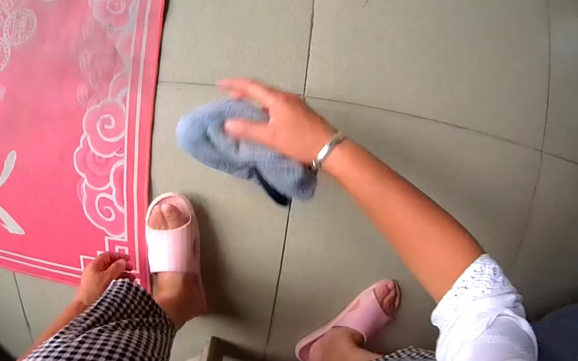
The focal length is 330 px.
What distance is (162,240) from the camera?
497 mm

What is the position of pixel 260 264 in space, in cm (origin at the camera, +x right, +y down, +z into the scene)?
(-5.0, 15.6, 58.7)

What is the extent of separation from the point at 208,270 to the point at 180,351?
369 mm

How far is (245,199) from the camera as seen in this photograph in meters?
0.558

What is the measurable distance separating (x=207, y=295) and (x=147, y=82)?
1.331ft

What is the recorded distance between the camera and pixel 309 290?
0.613 metres

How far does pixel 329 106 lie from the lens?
53.5cm

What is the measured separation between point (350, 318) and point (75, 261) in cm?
55.6

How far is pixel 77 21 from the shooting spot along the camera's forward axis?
0.442 m

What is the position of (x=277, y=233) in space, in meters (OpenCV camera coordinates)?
(-0.021, 0.095, 0.576)

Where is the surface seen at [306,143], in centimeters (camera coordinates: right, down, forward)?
(1.9, -3.9, 34.4)

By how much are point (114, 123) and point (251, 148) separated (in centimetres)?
29.9

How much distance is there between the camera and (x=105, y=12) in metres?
0.447

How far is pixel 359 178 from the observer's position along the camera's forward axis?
32.3 centimetres

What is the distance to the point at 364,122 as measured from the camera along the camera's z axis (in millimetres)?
548

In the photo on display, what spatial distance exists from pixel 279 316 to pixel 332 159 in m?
0.413

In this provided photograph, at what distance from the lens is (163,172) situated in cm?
52.8
